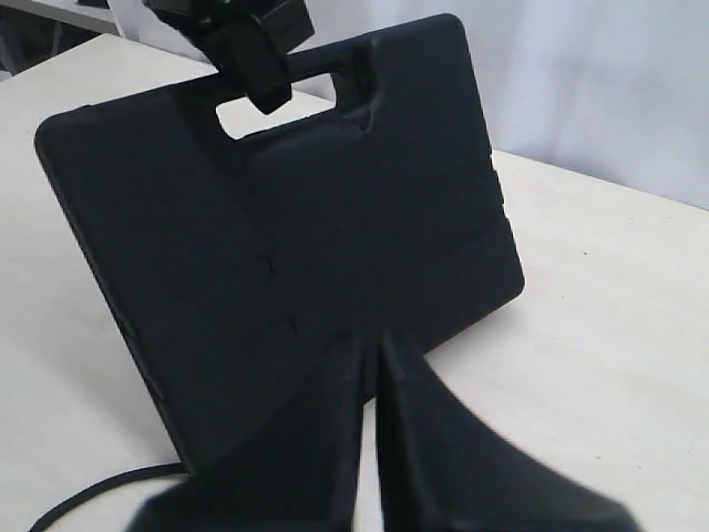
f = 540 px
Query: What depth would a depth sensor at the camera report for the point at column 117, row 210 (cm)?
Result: Maybe 25.6cm.
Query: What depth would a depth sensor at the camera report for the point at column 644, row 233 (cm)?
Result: Maybe 54.0cm.
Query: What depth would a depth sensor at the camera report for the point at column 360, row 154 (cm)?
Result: Maybe 31.7cm.
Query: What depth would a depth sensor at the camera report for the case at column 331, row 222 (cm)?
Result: Maybe 31.3cm.
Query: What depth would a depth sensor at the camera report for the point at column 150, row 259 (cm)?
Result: Maybe 26.6cm.
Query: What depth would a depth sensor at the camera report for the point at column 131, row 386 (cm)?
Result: Maybe 39.4cm.
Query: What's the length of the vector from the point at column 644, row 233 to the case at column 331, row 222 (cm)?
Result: They're about 37.3cm apart.
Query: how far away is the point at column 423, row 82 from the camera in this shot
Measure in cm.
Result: The depth is 33.3cm.
